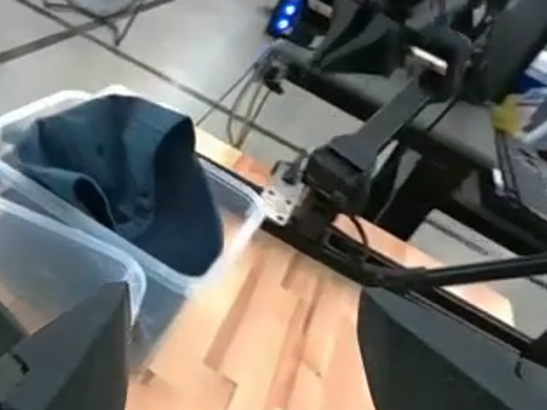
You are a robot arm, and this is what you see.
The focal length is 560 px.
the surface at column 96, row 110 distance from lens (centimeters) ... 55
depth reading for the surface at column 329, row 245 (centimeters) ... 89
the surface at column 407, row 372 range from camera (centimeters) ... 9
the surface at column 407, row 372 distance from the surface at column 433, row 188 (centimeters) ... 115
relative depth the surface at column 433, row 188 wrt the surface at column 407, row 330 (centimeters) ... 111
